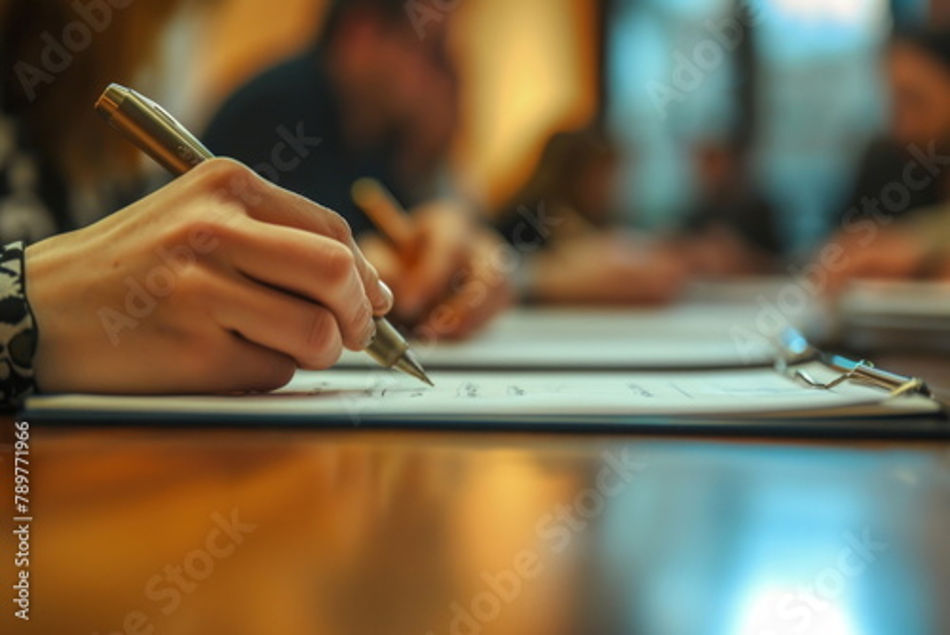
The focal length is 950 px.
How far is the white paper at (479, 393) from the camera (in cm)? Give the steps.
Endpoints: (28, 410), (930, 398)
Actual span ≈ 39.1 cm
Apparent span = √((930 - 28)² + (410 - 398)²) = 902 px
Distance = focal length × actual span / apparent span = 950 × 39.1 / 902 = 41.2 cm
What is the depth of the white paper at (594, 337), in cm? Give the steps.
Endpoints: (411, 342), (771, 342)
Actual span ≈ 28.2 cm
Apparent span = 771 - 411 = 360 px
Distance = focal length × actual span / apparent span = 950 × 28.2 / 360 = 74.4 cm
